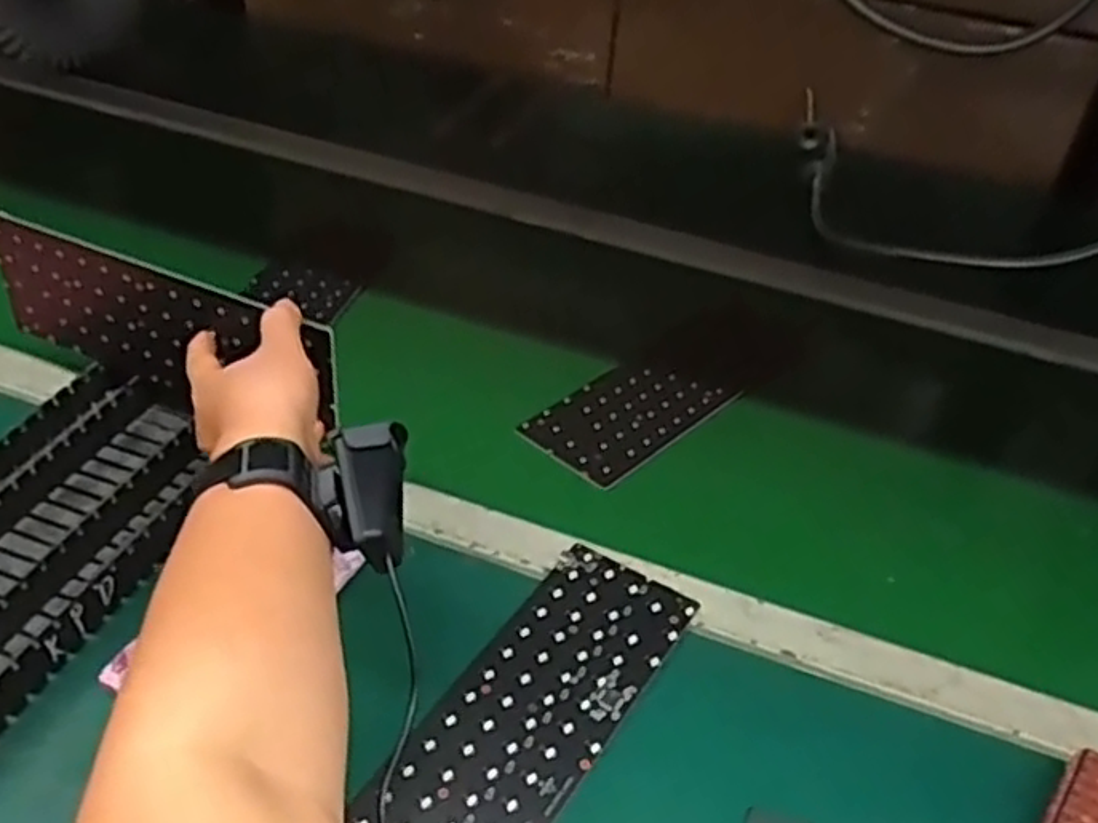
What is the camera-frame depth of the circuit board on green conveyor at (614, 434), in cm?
77.2
